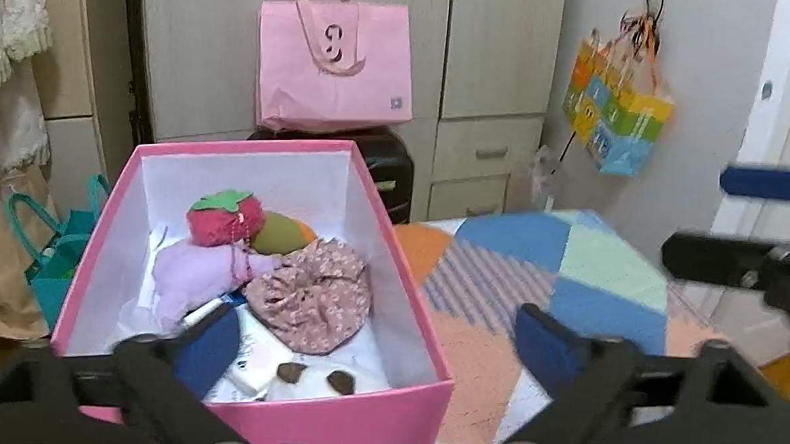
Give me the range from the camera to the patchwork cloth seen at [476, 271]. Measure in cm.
Somewhere near 48.9 cm.
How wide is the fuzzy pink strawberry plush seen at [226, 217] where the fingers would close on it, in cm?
Best guess: 4.3 cm.
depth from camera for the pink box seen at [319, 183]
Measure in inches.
18.7 in from the camera.
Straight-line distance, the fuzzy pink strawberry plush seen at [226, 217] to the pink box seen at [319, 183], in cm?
Around 12.0 cm, point to point.
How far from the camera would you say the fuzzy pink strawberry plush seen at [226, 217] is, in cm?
Maybe 37.5 cm.
